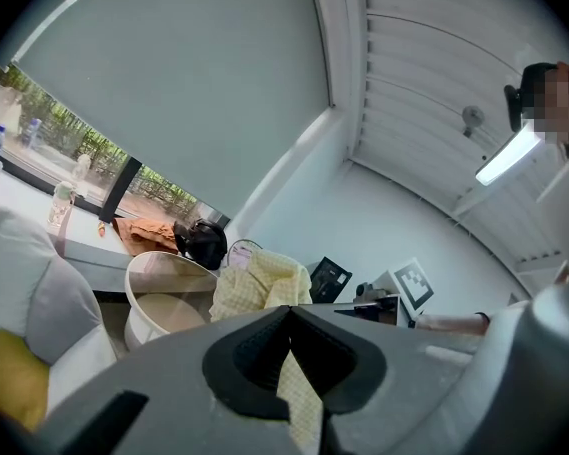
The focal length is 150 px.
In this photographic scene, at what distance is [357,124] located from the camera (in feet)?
5.77

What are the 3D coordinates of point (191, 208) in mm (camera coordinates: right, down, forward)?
(-868, -181, 1291)

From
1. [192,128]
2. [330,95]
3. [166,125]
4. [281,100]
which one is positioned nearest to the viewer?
[166,125]

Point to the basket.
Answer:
(150, 326)

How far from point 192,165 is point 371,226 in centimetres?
228.1

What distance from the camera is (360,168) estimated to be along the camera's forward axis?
7.885 feet

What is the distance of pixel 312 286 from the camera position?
1685mm

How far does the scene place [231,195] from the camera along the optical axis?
1238 mm

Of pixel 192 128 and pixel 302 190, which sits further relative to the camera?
pixel 302 190

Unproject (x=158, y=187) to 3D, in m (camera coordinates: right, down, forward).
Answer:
(-0.980, -0.317, 0.971)

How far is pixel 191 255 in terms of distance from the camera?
1.00 meters

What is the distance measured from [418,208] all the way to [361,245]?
1.20m

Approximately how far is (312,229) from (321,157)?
104.0 centimetres

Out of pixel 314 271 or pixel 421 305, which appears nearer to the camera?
pixel 421 305

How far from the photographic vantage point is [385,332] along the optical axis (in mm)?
59

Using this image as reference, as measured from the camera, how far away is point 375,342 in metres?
0.05

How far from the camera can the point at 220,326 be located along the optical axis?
0.07 metres

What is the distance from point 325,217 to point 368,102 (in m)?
1.74

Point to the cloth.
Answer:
(299, 400)
